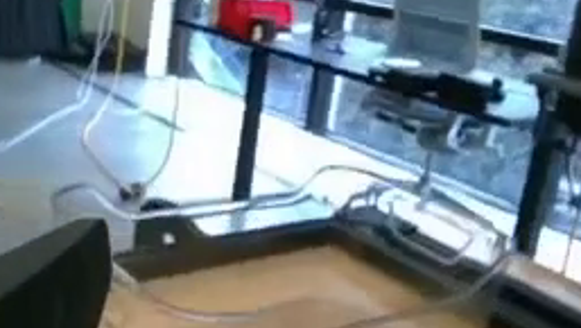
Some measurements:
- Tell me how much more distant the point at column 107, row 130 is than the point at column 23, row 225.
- It's 1.32 metres farther away.
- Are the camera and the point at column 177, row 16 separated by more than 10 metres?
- Nope.
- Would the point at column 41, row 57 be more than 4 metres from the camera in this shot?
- Yep.
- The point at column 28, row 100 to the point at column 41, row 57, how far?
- Around 1.09 metres, point to point.
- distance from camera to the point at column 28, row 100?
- It's 4.31 metres away.
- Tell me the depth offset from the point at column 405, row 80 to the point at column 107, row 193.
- It's 1.03 metres deeper.
